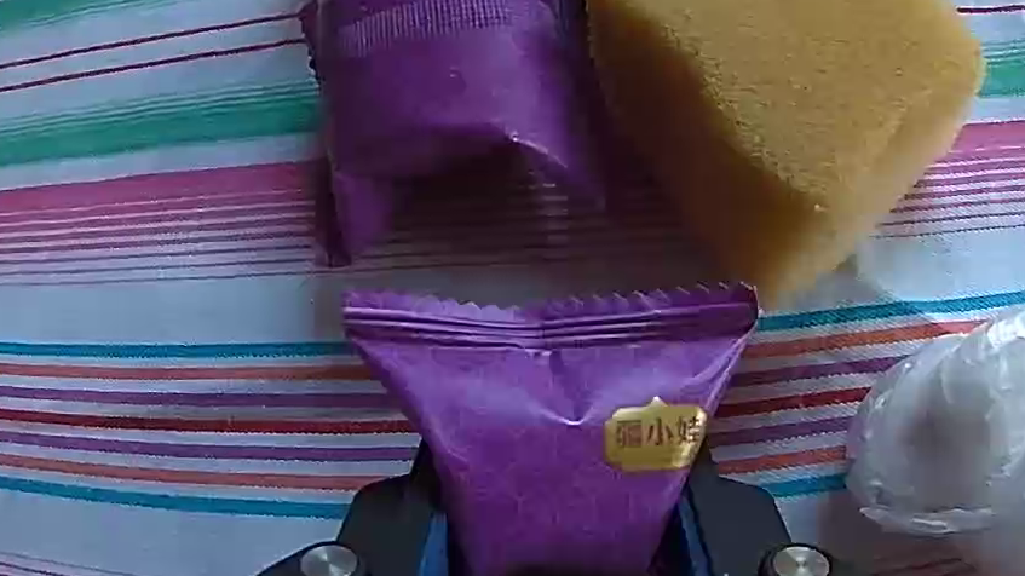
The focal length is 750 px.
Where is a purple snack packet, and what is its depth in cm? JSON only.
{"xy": [560, 420], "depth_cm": 9.2}
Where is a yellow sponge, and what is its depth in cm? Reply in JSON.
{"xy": [782, 65], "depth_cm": 11.1}
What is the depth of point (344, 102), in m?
0.121
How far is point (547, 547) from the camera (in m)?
0.092
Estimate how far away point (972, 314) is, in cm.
13.1
